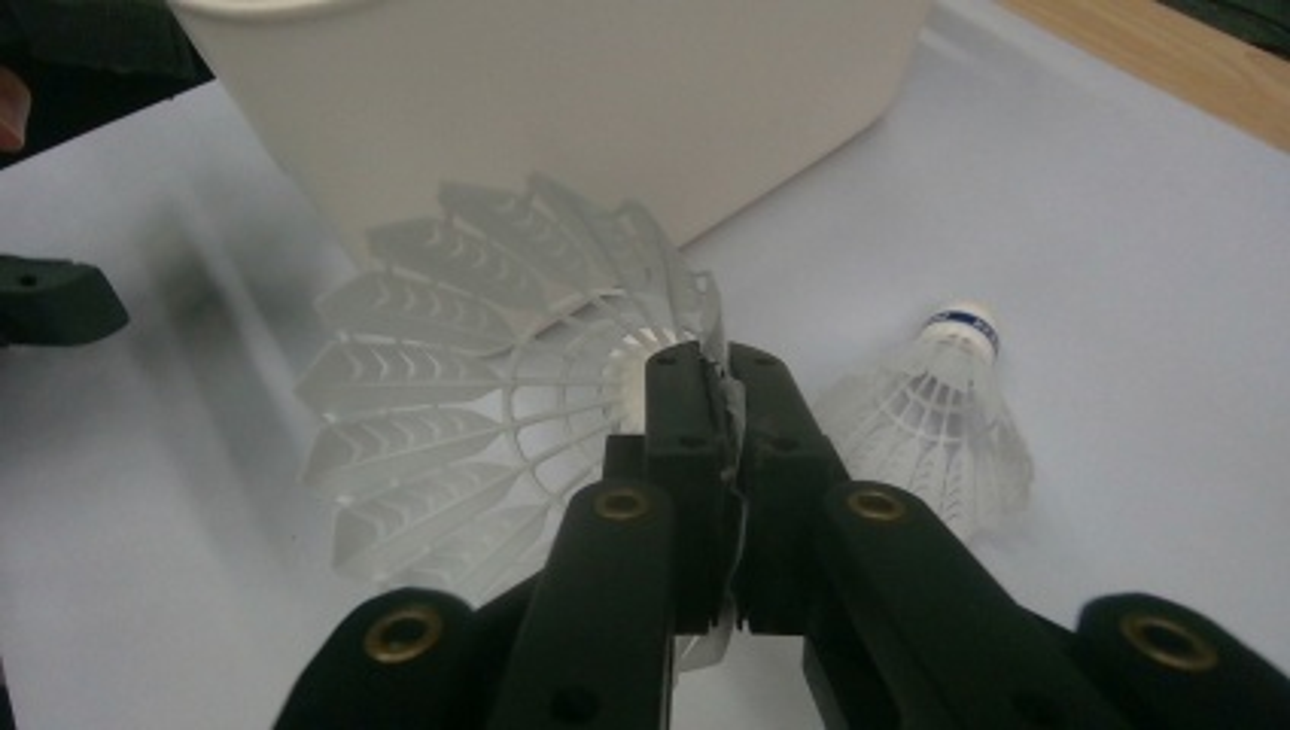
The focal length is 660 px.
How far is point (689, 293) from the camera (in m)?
0.16
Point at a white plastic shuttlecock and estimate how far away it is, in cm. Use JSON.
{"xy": [917, 418], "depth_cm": 22.9}
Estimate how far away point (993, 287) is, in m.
0.26
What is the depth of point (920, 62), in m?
0.33
